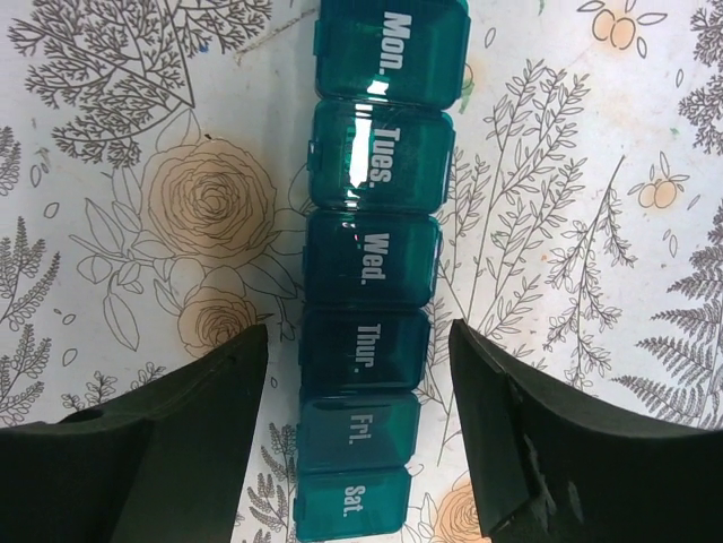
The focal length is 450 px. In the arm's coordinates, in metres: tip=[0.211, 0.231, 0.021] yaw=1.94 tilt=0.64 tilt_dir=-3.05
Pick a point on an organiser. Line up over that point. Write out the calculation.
Organiser: at (390, 55)
Going straight down, the gripper lands at: (357, 333)
Offset right in the image ≈ 0.006 m
Offset up in the image ≈ 0.082 m
Image right, in the arm's axes = (cos(yaw), sin(yaw)) = (cos(1.94), sin(1.94)) = (-0.361, 0.933)
Image up, in the arm's axes = (-sin(yaw), cos(yaw)) = (-0.933, -0.361)
Move = offset right × image right + offset up × image up = 0.006 × (-0.361, 0.933) + 0.082 × (-0.933, -0.361) = (-0.079, -0.024) m
Target = tip + move = (0.211, 0.231) + (-0.079, -0.024) = (0.132, 0.207) m
Distance to move = √((-0.079)² + (-0.024)²) = 0.083 m
Lined up already (within 0.02 m)? 0.083 ≥ 0.02, so no
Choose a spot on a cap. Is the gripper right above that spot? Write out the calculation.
Cap: at (380, 157)
Going straight down, the gripper lands at: (357, 333)
Offset right in the image ≈ 0.004 m
Offset up in the image ≈ 0.057 m
Image right, in the arm's axes = (cos(yaw), sin(yaw)) = (cos(1.94), sin(1.94)) = (-0.361, 0.933)
Image up, in the arm's axes = (-sin(yaw), cos(yaw)) = (-0.933, -0.361)
Move = offset right × image right + offset up × image up = 0.004 × (-0.361, 0.933) + 0.057 × (-0.933, -0.361) = (-0.055, -0.017) m
Target = tip + move = (0.211, 0.231) + (-0.055, -0.017) = (0.156, 0.214) m
Distance to move = √((-0.055)² + (-0.017)²) = 0.058 m
Lined up (within 0.02 m)? 0.058 ≥ 0.02, so no
